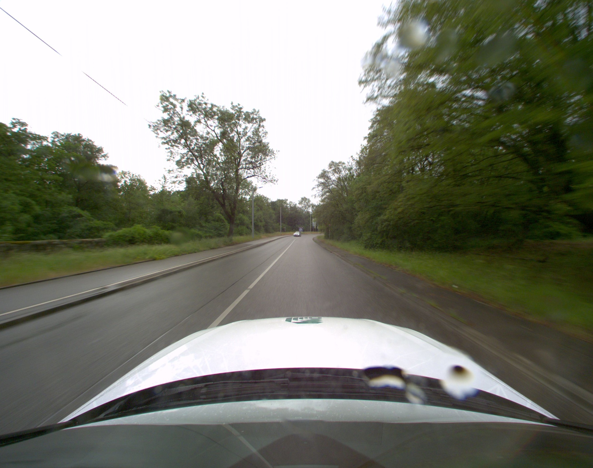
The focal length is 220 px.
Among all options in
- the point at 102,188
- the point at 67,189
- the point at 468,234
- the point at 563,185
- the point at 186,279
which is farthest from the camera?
the point at 102,188

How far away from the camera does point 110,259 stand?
32.6 ft

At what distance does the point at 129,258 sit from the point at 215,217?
89.5ft

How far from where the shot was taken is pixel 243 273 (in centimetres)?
872

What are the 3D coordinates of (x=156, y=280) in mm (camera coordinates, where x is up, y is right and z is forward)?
(-1604, -4961, 7610)

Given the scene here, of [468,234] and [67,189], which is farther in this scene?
[67,189]

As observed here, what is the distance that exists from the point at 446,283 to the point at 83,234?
116 feet

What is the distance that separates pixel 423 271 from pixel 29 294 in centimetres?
1073

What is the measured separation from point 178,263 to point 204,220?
30637mm

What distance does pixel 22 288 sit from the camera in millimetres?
5955

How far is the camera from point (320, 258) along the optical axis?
1374 cm

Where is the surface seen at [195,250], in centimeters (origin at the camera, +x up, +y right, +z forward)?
(-129, -788, 1660)

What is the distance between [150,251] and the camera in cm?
1283

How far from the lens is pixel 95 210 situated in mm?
37102

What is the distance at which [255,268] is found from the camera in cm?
972

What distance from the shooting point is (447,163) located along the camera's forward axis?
5639 mm

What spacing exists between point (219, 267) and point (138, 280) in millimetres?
3446

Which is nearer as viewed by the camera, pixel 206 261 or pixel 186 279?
pixel 186 279

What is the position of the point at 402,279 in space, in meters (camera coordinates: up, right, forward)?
(-1.42, 3.14, 6.80)

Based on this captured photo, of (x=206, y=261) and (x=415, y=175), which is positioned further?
(x=206, y=261)

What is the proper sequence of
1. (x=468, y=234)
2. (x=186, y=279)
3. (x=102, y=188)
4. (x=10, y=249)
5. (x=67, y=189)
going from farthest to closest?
(x=102, y=188), (x=67, y=189), (x=468, y=234), (x=10, y=249), (x=186, y=279)

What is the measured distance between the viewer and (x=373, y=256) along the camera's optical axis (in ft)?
39.8

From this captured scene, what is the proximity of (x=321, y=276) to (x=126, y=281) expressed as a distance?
6257mm
